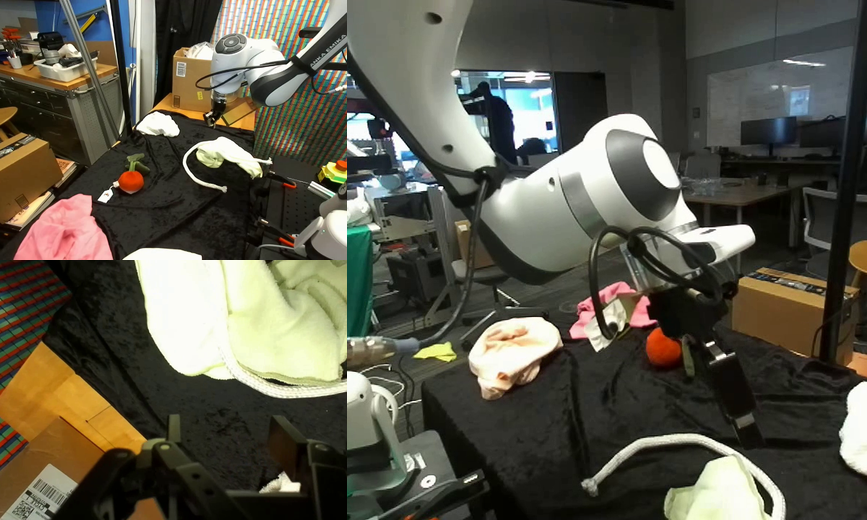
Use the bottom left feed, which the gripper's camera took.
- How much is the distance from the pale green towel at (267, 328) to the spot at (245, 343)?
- 1.0 in
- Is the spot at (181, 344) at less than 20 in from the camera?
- yes
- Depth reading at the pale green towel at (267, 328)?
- 9.5 in
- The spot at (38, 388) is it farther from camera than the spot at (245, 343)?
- yes
